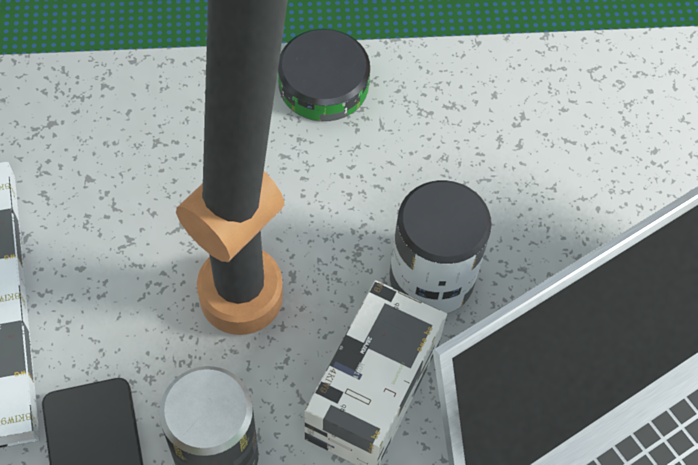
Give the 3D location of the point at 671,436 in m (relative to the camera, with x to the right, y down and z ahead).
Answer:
(0.259, 0.164, 0.949)

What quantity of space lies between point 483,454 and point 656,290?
0.577ft

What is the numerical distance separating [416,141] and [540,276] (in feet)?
0.56

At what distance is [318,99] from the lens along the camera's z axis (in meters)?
1.06

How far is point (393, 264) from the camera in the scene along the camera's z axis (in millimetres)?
978

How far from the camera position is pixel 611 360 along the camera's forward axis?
89.6 cm

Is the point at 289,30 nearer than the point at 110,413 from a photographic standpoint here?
No

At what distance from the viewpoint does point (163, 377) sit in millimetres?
972

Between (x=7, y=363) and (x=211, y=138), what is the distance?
0.33 m

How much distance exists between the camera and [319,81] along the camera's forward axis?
106.8cm

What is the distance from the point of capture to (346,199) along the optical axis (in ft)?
3.46

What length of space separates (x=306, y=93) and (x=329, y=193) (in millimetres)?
93

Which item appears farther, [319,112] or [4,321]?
[319,112]

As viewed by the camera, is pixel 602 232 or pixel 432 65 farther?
pixel 432 65

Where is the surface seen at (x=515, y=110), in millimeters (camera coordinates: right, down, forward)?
(156, -114, 1102)

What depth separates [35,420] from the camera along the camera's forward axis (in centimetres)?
94.3

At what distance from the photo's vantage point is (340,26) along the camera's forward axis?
7.368 feet
